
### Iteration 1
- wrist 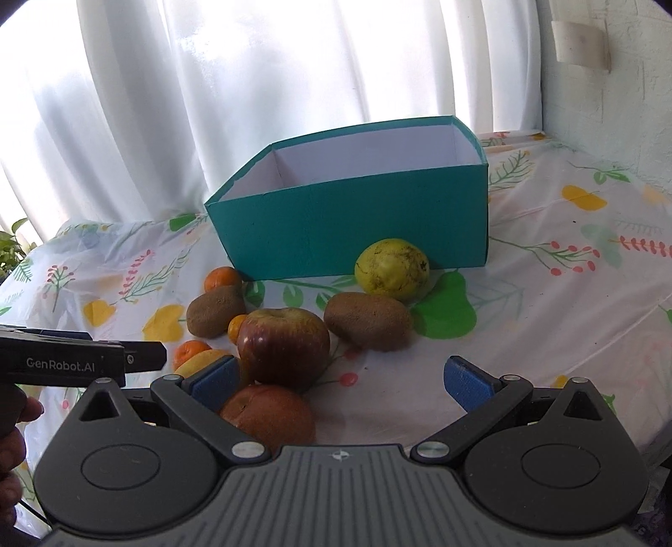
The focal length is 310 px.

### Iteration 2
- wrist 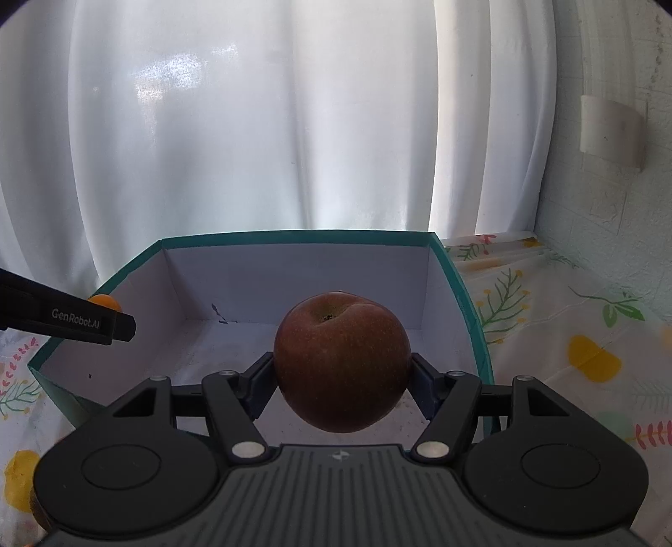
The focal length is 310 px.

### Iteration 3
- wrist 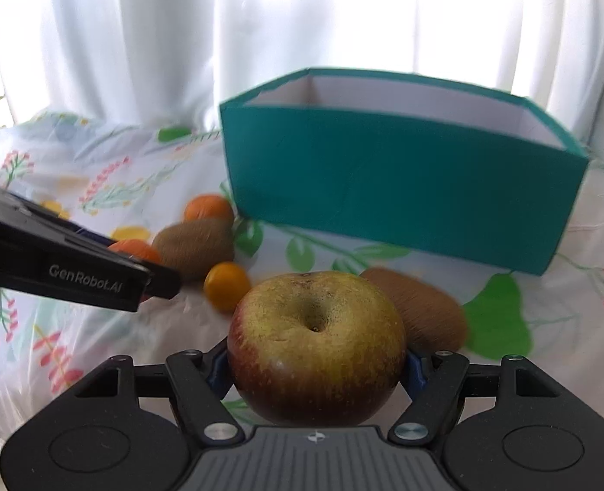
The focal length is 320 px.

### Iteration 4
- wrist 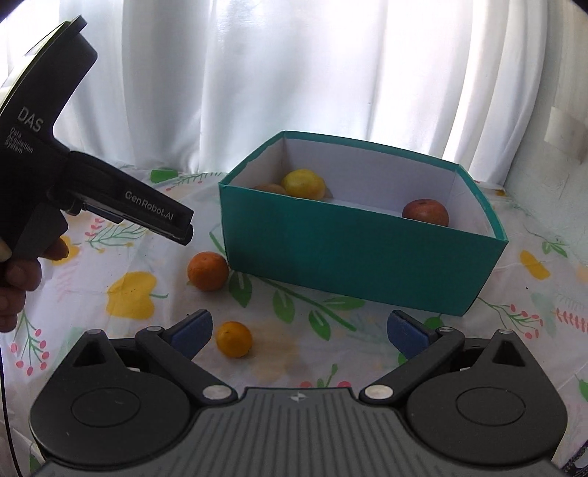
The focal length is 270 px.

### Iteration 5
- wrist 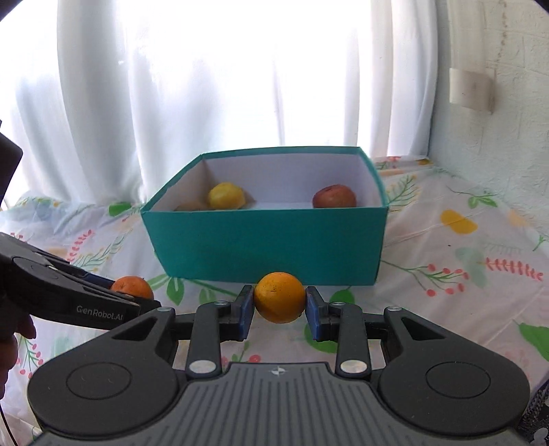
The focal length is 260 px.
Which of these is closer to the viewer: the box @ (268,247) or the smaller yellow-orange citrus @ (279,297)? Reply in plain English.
The smaller yellow-orange citrus is closer to the camera.
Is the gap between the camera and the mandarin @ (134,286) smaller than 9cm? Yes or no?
No.
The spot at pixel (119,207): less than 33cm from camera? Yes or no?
No.
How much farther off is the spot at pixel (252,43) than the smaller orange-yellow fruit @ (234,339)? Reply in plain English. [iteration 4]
About 13.5cm.
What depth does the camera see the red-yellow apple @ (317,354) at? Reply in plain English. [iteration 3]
It's roughly 9.1cm from the lens.
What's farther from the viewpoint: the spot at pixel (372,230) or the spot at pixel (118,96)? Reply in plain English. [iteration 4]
That would be the spot at pixel (118,96).
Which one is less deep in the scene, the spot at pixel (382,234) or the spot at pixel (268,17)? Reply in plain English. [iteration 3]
The spot at pixel (382,234) is the nearer one.
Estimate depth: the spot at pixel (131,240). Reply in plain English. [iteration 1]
It's roughly 52.1cm from the lens.
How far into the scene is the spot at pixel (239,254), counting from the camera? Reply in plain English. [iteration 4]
Estimated at 29.0cm.
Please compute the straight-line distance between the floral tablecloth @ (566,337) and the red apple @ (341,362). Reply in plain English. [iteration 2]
~30.6cm
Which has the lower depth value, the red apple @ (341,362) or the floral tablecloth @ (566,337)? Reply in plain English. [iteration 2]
The red apple is closest.
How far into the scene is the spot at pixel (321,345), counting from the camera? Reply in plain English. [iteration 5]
23.5cm.
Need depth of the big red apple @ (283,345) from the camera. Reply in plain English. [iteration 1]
Roughly 20.0cm.
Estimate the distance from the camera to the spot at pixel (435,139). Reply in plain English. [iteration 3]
I'd estimate 18.5cm.
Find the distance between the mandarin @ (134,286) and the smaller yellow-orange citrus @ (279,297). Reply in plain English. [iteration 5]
roughly 14.0cm
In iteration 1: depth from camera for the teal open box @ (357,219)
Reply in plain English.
Roughly 28.4cm from the viewpoint.
